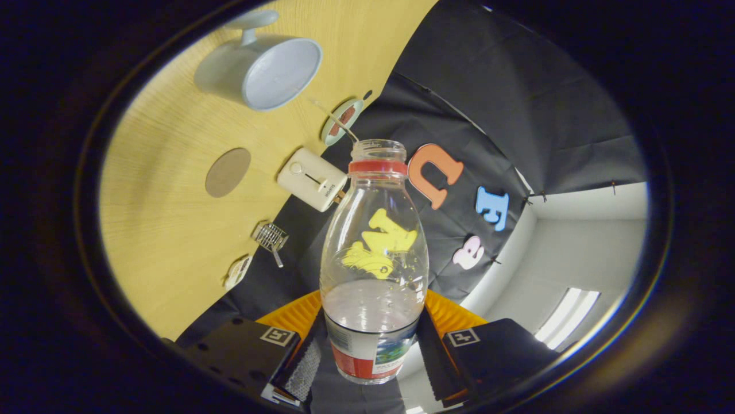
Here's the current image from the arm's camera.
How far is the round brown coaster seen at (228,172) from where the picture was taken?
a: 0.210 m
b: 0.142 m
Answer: a
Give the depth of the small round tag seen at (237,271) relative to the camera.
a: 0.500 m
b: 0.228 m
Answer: a
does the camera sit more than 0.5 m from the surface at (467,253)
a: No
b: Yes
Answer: b
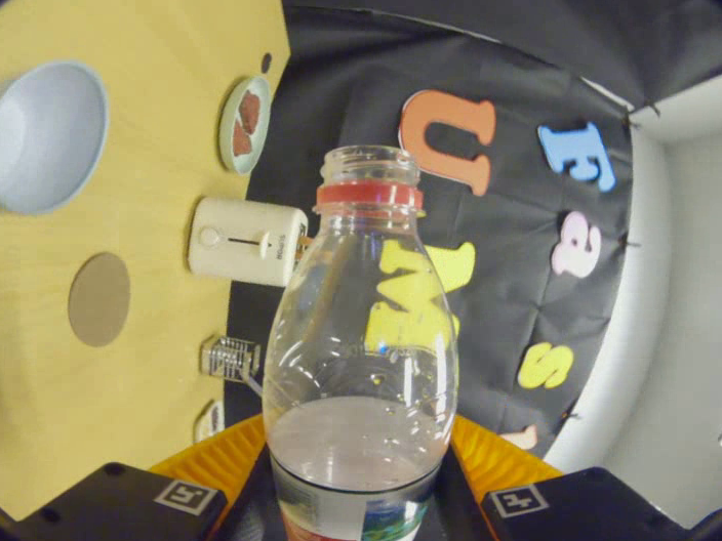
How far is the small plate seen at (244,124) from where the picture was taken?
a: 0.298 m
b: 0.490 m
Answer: b
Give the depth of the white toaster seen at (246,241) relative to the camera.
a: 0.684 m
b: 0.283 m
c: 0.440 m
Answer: c
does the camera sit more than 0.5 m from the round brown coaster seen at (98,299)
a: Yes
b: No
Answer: b
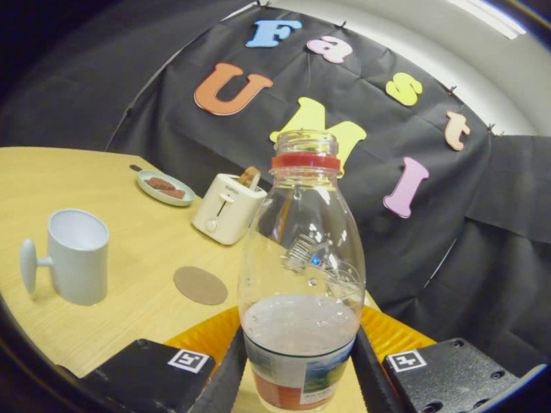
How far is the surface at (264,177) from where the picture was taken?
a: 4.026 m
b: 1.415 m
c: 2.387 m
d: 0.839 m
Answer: d
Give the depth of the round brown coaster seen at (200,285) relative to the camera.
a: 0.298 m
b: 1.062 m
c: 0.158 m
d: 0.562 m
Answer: a
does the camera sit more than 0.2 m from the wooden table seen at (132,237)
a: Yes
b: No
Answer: a
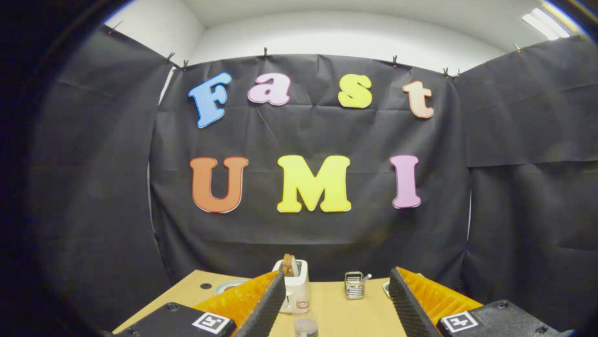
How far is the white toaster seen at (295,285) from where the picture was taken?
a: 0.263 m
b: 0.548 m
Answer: b
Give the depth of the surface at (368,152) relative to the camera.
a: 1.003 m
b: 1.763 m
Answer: a
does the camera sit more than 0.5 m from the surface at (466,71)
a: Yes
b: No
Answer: a
